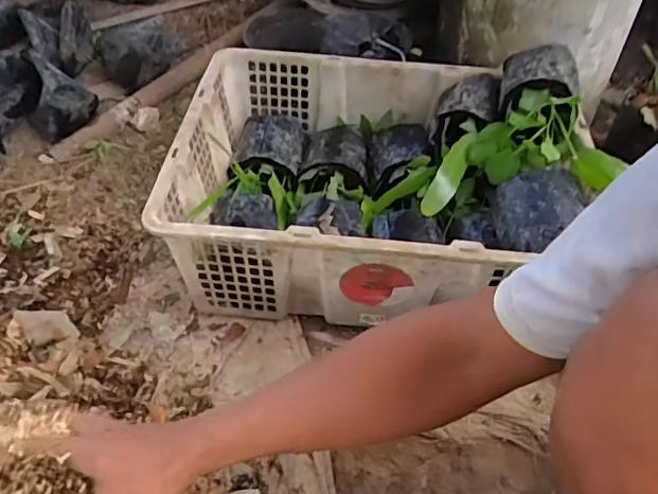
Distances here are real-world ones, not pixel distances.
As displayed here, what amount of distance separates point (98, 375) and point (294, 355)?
21.5 cm

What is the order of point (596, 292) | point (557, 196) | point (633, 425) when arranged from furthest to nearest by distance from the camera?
point (557, 196) → point (596, 292) → point (633, 425)

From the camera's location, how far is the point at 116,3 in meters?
1.06

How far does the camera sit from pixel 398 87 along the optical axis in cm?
77.5

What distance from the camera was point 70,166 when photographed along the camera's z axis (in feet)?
2.83

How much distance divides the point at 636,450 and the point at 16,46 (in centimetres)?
102.1

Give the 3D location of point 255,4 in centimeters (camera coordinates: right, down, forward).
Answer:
(-13.2, -43.7, 107.4)

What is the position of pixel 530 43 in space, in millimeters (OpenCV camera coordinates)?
(257, -259, 750)

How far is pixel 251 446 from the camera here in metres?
0.45

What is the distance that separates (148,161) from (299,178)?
258 millimetres

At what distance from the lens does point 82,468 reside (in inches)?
17.38

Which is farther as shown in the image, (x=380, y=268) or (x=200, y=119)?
(x=200, y=119)

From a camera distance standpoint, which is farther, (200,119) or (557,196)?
(200,119)

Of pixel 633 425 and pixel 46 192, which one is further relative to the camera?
pixel 46 192

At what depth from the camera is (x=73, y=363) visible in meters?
0.66

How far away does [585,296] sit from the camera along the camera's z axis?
0.32 metres

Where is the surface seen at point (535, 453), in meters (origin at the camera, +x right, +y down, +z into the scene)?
(0.214, 0.214, 0.608)

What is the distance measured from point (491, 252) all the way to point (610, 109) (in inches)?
21.89

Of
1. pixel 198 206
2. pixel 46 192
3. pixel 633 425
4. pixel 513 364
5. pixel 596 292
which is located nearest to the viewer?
pixel 633 425

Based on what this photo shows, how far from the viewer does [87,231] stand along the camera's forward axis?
77.5 cm

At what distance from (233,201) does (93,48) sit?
48.2 centimetres

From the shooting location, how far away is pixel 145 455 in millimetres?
436

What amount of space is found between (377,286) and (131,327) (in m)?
0.30
